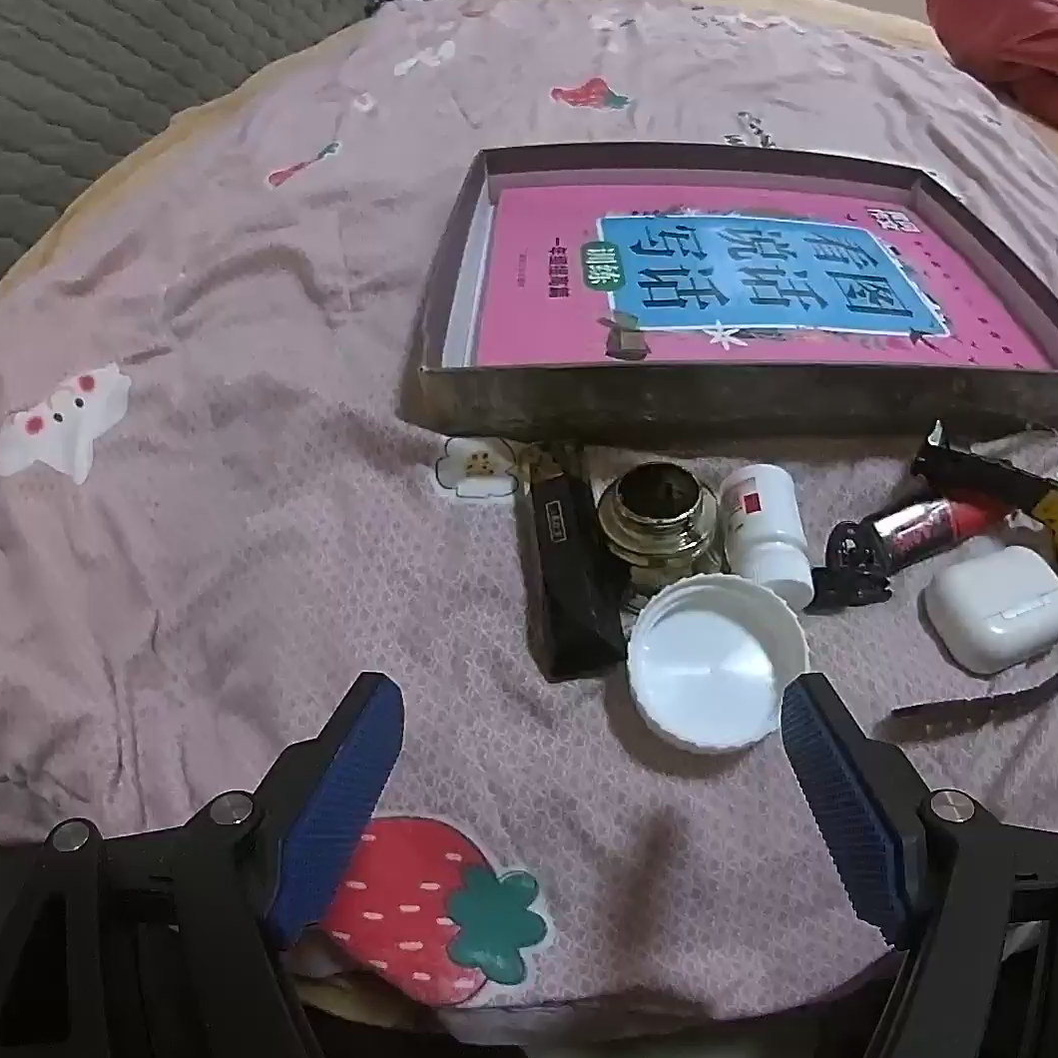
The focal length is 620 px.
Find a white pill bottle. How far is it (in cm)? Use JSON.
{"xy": [767, 533], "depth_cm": 18.8}
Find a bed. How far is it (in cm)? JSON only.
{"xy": [159, 354], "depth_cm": 25.5}
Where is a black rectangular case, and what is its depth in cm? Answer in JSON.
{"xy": [567, 573], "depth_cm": 17.8}
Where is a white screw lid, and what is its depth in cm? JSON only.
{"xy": [716, 668], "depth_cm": 16.7}
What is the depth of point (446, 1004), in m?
0.121
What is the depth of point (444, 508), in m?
0.204
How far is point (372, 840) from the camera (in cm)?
14.5
